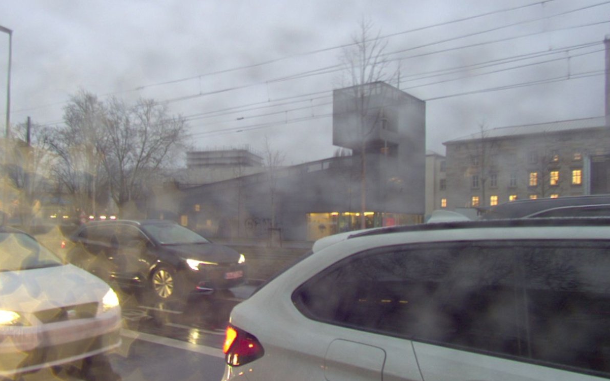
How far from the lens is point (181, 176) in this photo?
77245 millimetres

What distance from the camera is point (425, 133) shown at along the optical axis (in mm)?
51731

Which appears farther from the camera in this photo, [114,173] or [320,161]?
[114,173]

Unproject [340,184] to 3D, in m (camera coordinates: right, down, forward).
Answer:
(3.04, -0.55, 46.02)

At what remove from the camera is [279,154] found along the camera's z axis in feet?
85.8

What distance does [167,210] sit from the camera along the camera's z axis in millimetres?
59519

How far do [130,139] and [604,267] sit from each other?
72642 mm

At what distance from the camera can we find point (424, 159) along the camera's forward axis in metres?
51.7

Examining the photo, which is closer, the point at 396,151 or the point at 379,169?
the point at 379,169

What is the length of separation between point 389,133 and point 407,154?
12.7 ft

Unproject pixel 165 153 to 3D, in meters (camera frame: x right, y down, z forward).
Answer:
(-21.82, -5.63, 77.57)

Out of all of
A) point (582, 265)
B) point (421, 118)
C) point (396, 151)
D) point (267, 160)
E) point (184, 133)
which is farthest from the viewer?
point (184, 133)

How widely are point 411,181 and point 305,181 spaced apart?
975 centimetres

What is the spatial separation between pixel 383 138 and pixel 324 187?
22.0ft

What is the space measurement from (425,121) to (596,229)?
51.6 metres

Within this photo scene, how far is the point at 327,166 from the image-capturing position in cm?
4676

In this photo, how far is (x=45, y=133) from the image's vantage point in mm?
70583

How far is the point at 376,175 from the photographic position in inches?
1734

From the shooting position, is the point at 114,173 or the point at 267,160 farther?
the point at 114,173

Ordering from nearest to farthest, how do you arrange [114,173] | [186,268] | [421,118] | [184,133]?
1. [186,268]
2. [421,118]
3. [114,173]
4. [184,133]

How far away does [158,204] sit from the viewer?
6058cm

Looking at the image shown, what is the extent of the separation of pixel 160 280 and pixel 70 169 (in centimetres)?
6811

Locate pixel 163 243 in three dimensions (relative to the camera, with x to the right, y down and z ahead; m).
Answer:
(-3.03, 1.09, 10.54)
